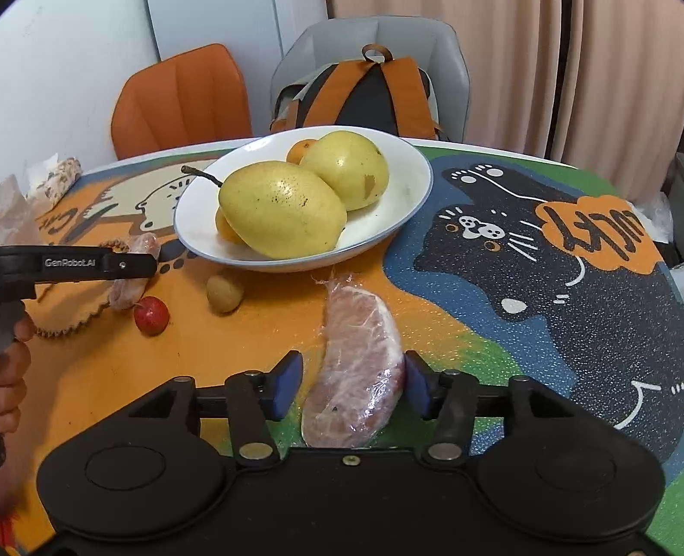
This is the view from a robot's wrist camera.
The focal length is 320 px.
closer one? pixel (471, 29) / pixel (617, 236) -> Pixel (617, 236).
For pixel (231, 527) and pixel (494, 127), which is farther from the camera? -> Pixel (494, 127).
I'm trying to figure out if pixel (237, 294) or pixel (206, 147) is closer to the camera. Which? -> Pixel (237, 294).
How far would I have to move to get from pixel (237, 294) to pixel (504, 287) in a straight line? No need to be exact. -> 18 centimetres.
